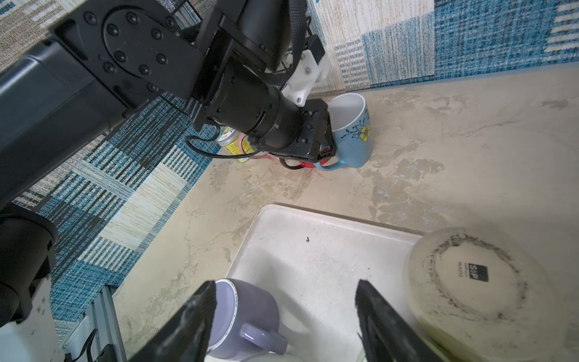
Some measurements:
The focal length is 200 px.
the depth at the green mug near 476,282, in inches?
5.8
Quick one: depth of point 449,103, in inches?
13.8
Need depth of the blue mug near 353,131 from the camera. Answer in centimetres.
30.2
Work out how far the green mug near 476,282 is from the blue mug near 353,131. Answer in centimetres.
20.9
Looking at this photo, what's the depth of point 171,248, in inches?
21.0
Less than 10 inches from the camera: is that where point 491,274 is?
Yes.
